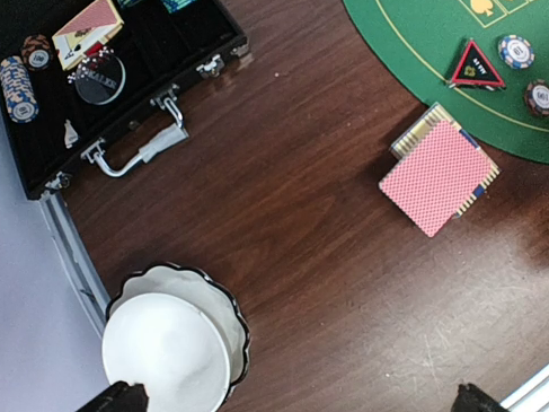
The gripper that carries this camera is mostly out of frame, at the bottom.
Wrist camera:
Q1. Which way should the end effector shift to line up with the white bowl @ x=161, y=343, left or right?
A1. For the white bowl @ x=161, y=343, it's left.

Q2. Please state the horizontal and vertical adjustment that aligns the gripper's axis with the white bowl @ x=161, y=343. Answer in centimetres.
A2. Move the gripper 11.0 centimetres left and 13.2 centimetres down.

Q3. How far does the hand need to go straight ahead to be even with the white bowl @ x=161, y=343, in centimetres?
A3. About 15.7 centimetres along the axis.

